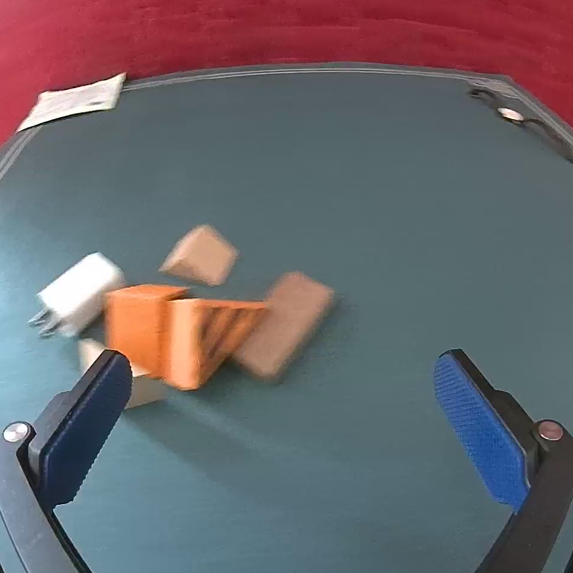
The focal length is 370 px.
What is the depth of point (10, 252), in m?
0.237
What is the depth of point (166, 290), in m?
0.197
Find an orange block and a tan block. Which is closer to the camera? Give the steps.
Orange block: at (138, 315), depth ≈ 16.8 cm
Tan block: at (201, 258), depth ≈ 21.8 cm
Depths: 16.8 < 21.8
Closer to the camera: orange block
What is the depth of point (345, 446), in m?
0.148
